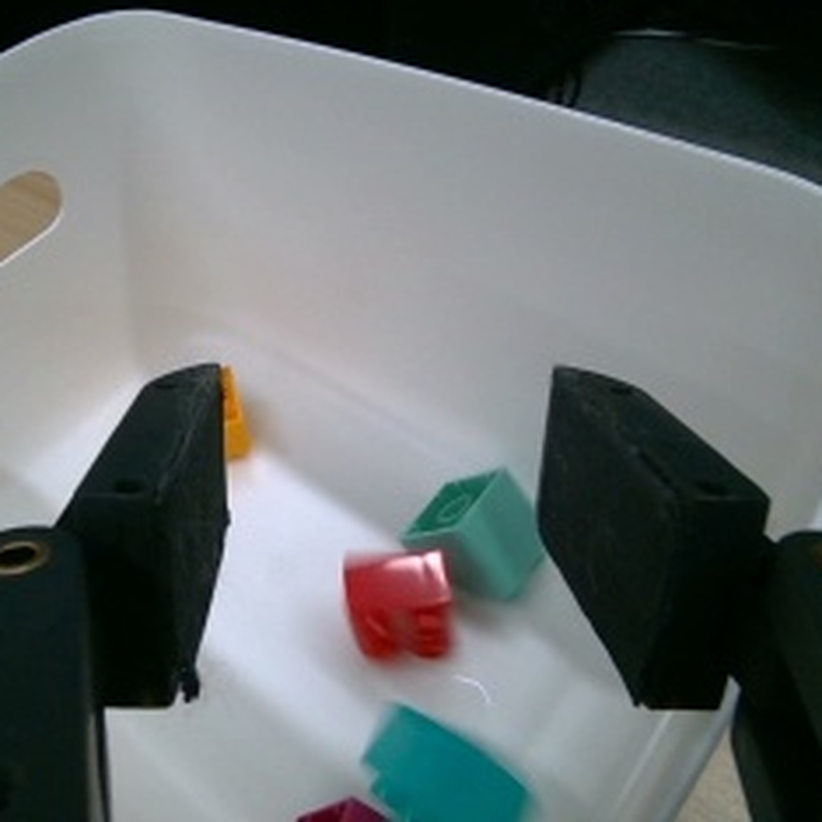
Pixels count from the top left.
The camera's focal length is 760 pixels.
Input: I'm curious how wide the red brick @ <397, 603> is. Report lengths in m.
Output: 0.033 meters
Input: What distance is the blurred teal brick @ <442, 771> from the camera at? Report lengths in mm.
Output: 206 millimeters
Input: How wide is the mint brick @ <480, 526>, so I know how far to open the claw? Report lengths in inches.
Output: 1.6 inches
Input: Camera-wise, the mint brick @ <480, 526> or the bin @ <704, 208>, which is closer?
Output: the bin
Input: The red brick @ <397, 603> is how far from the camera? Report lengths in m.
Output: 0.235 meters
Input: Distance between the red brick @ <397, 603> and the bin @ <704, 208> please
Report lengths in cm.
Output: 13.9 centimeters
